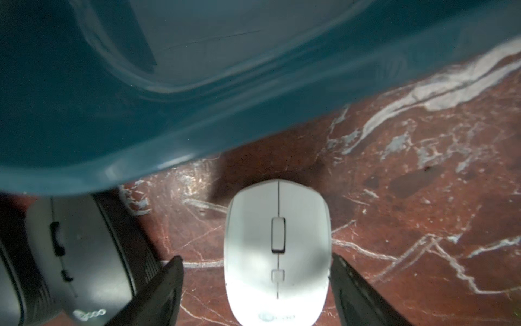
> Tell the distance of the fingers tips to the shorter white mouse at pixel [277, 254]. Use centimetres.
1.2 cm.
